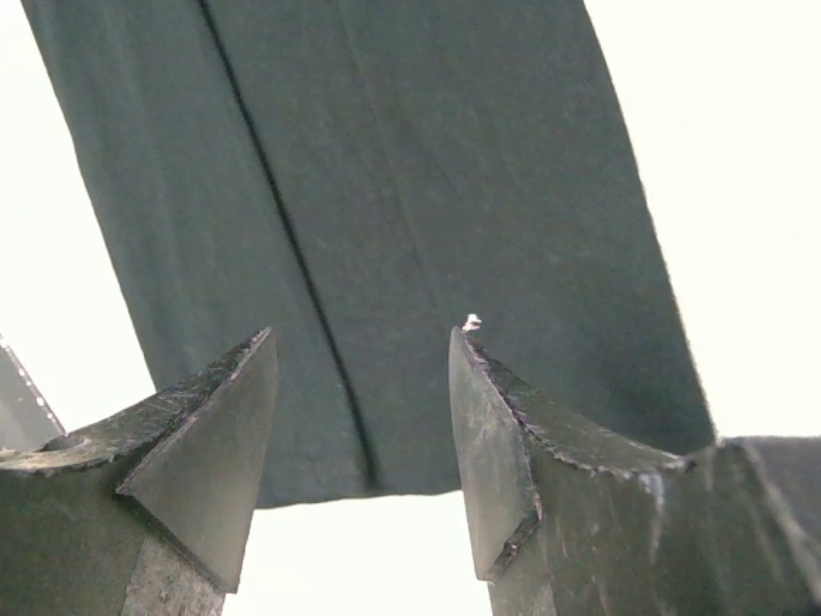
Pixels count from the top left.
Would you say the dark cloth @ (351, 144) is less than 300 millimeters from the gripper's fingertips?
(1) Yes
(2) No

(1) Yes

